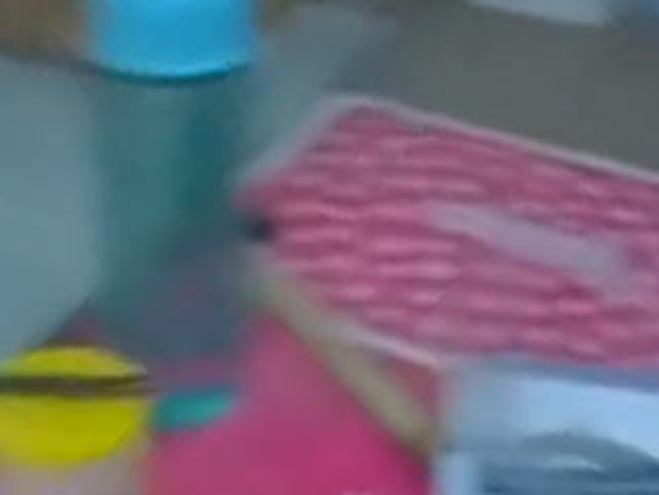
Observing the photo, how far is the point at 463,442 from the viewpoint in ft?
2.62

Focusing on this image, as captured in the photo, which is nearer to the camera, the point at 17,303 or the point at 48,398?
the point at 48,398

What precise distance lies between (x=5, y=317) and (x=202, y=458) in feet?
0.41

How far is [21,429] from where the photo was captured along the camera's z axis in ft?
2.35

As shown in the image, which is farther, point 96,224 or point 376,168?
point 376,168

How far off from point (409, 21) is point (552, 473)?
0.69 meters

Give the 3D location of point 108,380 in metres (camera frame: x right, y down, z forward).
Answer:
(-0.100, 0.060, 0.734)

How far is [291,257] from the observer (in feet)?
3.22

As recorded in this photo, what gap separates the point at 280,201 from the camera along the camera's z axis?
1.03m

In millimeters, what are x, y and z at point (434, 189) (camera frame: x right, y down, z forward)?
(66, -36, 1043)

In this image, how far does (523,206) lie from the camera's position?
1.04m

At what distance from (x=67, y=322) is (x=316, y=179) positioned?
29.3 centimetres

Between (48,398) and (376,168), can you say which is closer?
(48,398)

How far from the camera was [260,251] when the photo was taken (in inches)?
36.42

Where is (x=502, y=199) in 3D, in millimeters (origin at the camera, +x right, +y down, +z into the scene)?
(109, -30, 1038)

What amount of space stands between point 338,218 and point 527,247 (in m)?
0.12

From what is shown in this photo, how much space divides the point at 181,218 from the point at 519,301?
0.23m

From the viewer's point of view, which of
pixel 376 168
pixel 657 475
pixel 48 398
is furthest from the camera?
pixel 376 168

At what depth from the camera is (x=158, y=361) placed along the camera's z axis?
0.84 meters

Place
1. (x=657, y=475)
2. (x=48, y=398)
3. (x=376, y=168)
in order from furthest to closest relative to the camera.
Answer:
(x=376, y=168) > (x=657, y=475) > (x=48, y=398)

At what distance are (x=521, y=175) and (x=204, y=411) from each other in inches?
13.35

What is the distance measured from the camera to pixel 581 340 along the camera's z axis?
91.1 centimetres

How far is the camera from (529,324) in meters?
0.93
